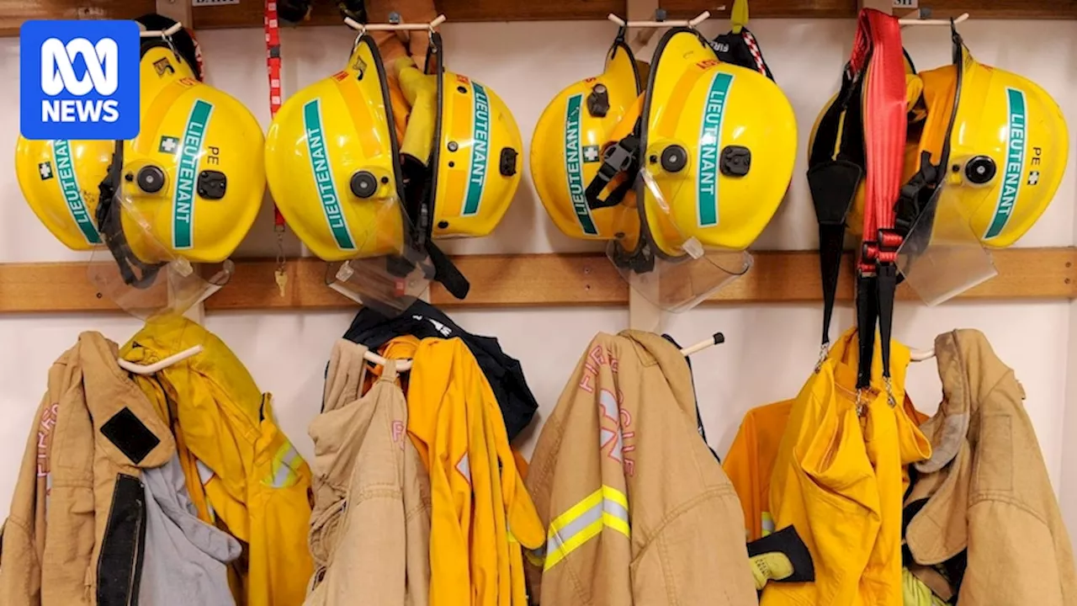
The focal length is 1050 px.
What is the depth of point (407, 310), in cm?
156.7
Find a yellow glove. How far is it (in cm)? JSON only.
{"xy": [419, 108], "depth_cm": 143.8}
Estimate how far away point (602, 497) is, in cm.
141.0
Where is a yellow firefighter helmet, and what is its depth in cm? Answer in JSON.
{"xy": [711, 146], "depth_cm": 137.4}
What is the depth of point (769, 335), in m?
1.691
